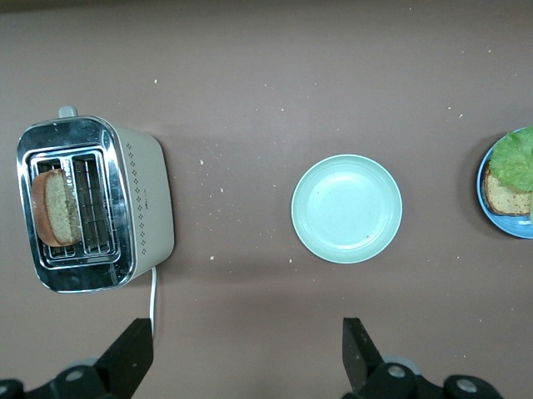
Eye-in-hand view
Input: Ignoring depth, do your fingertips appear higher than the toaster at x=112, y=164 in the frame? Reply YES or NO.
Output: NO.
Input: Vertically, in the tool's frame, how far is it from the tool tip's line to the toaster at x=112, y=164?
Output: The toaster is 0.091 m up.
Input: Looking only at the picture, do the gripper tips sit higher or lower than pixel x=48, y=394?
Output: The gripper tips are higher in the picture.
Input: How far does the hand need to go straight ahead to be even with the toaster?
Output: Approximately 0.284 m.
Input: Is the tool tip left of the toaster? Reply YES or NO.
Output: NO
